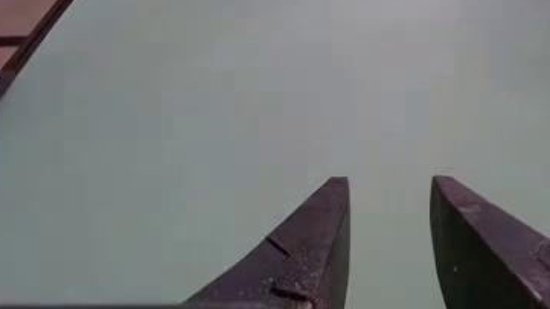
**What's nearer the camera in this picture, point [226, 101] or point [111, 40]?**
Point [226, 101].

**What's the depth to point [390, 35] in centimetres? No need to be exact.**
30 centimeters.

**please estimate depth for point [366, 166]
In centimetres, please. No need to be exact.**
24 centimeters.

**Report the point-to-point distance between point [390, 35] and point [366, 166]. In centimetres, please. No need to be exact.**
10 centimeters.

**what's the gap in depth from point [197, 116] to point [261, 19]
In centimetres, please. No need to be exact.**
5 centimeters.

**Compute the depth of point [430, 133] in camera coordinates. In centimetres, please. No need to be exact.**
24 centimeters.

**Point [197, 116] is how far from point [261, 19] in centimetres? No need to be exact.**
9 centimeters.

